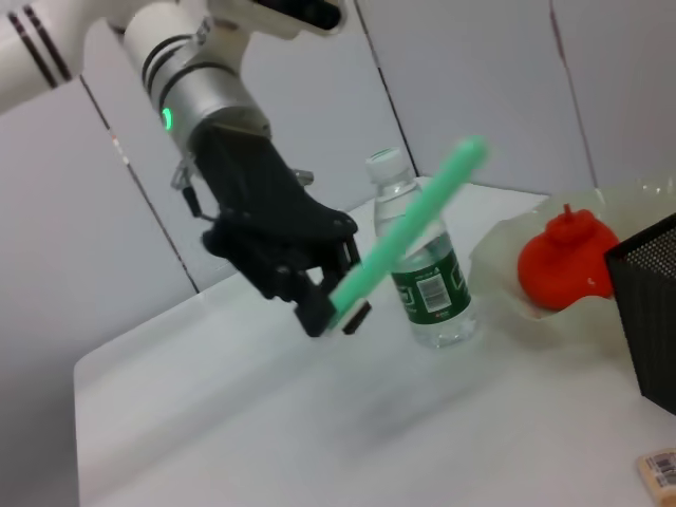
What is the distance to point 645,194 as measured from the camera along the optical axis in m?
0.59

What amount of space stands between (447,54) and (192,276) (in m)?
0.49

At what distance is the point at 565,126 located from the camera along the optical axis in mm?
694

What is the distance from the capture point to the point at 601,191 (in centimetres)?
61.1

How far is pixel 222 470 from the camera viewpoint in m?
0.54

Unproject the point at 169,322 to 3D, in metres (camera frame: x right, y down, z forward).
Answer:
(-0.245, 0.095, 0.897)

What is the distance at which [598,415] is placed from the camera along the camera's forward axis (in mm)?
425

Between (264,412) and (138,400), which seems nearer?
(264,412)

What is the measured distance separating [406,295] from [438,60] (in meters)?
0.42

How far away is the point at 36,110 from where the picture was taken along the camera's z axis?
33.33 inches

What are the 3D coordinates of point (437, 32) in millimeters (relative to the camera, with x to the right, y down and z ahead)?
(118, -285, 821)

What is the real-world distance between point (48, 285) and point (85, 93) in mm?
268

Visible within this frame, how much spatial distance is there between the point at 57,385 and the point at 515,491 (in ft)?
2.42

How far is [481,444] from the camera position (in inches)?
17.44

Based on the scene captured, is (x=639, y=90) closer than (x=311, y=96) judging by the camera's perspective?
Yes

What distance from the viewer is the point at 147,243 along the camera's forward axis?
93.6 centimetres

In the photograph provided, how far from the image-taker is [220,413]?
62.0 cm

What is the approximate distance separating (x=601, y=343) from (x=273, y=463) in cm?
27.3

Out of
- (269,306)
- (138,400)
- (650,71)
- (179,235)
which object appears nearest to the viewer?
(650,71)

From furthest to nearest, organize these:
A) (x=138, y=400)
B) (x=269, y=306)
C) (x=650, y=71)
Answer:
(x=269, y=306) > (x=138, y=400) > (x=650, y=71)

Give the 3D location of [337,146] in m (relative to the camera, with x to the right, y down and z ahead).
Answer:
(-0.012, -0.172, 1.010)

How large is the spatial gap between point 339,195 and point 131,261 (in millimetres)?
333

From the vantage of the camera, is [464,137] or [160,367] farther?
[464,137]
